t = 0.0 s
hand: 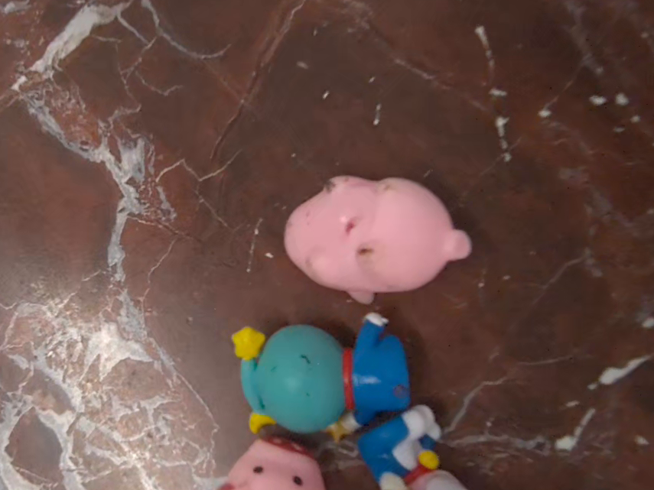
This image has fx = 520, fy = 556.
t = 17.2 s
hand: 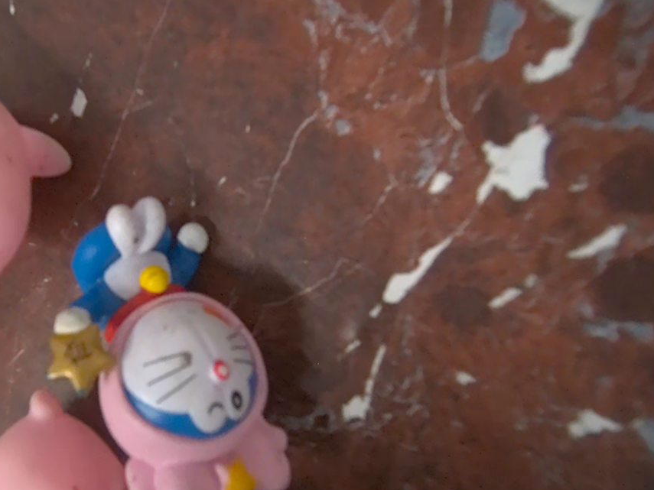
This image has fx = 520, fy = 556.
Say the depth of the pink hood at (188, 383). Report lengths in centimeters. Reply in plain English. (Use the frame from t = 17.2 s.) I'd say 7.6 cm.
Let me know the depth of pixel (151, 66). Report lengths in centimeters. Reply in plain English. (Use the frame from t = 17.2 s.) Its depth is about 10.2 cm.
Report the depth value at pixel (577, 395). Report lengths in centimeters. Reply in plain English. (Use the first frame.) Maybe 17.7 cm.
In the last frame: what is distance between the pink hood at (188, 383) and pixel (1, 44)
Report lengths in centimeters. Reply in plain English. My estimate is 8.7 cm.
